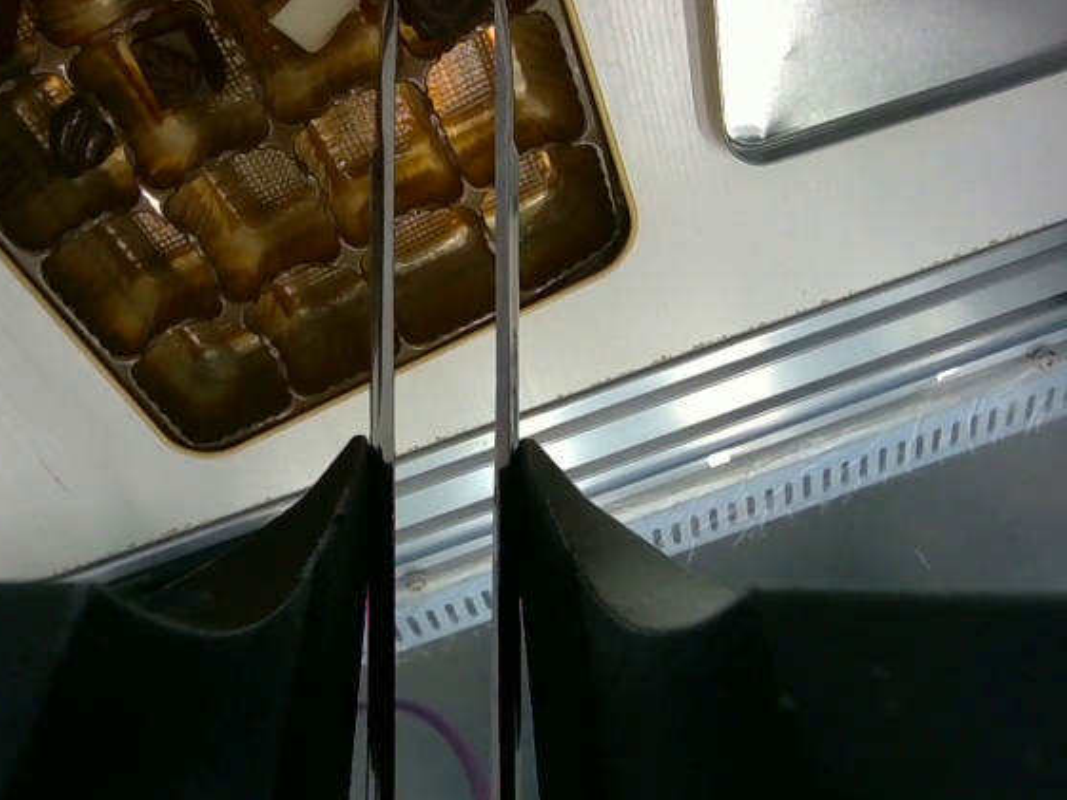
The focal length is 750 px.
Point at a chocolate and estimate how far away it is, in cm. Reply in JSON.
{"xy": [80, 133], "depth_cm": 23.5}
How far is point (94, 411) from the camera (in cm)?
31.2
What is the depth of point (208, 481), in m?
0.342
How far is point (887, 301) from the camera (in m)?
0.357
